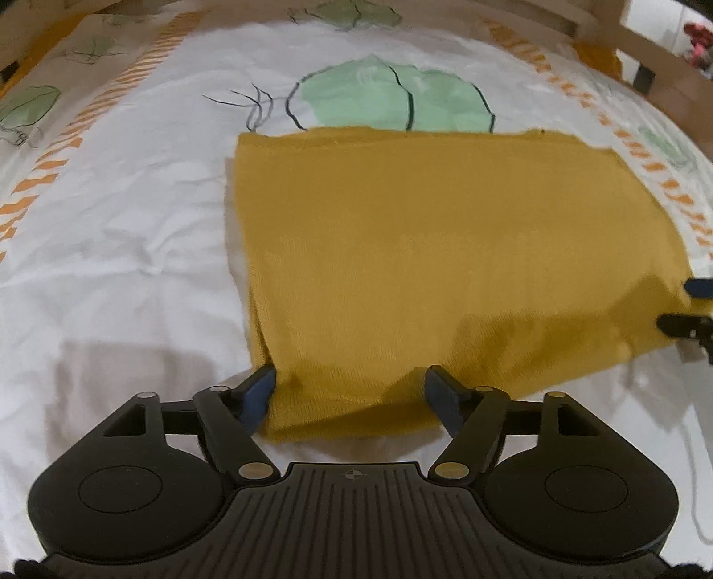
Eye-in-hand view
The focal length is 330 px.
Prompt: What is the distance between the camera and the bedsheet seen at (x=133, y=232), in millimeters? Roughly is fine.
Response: 194 millimeters.

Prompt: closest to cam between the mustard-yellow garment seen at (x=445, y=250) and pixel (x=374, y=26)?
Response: The mustard-yellow garment seen at (x=445, y=250) sits closer.

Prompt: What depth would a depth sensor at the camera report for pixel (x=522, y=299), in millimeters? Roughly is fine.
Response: The depth is 169 millimeters.

